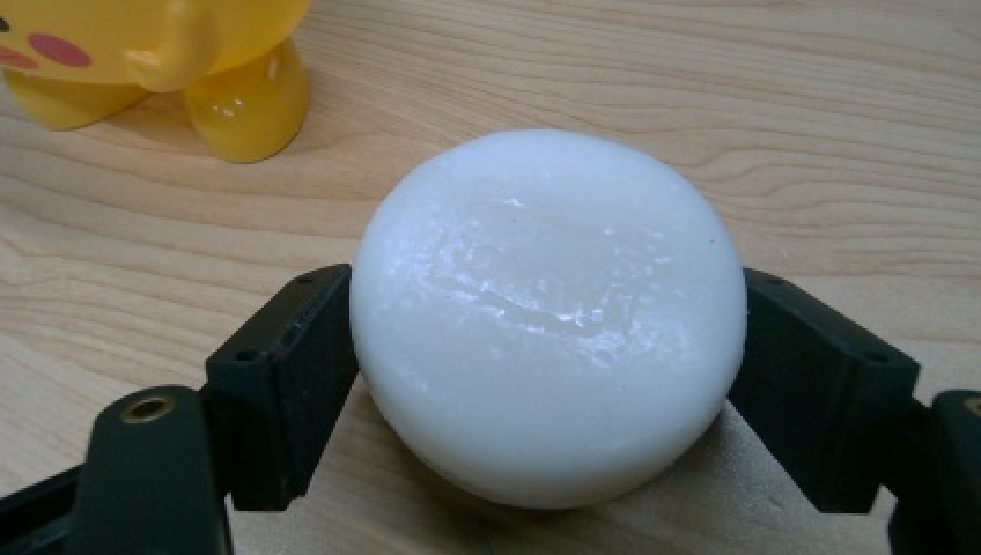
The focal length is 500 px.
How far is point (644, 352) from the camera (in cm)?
6.7
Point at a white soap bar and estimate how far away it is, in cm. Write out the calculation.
Location: (549, 285)
Edge pixels: (352, 319), (743, 319)
Apparent size = 743 − 352 = 391 px
Actual size ≈ 5.7 cm
Depth = focal length × actual size / apparent size = 500 × 5.7 / 391 = 7.3 cm
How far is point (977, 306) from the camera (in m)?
0.11
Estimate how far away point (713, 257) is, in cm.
7.4
